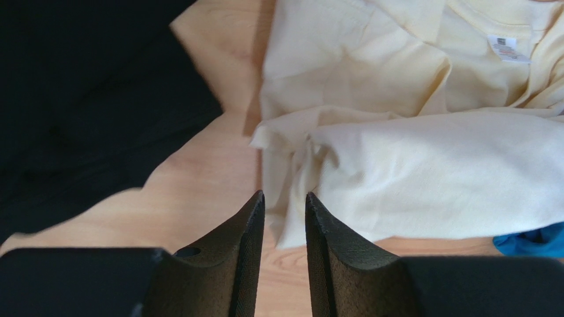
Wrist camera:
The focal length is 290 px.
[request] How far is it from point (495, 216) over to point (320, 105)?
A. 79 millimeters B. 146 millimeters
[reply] B
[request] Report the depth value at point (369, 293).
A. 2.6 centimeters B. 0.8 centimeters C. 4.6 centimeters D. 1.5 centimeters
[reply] C
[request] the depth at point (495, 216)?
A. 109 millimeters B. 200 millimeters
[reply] B
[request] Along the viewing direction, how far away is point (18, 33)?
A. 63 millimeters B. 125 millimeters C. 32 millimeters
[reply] B
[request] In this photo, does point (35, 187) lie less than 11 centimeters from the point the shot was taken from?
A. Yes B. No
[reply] B
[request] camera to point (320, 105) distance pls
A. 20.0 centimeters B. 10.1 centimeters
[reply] A
